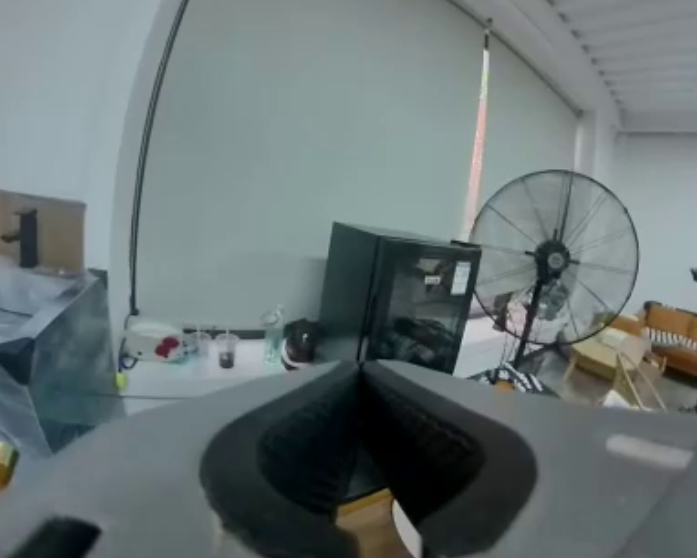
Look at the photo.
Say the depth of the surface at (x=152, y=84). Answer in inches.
Approximately 30.2 in
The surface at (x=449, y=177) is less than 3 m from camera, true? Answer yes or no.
Yes
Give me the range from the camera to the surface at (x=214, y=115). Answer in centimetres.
Approximately 93.1 cm
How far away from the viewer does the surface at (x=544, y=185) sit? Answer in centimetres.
Approximately 108.7 cm
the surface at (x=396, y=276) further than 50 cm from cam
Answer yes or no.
Yes
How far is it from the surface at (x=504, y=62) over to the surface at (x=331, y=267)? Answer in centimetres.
Approximately 205.6 cm
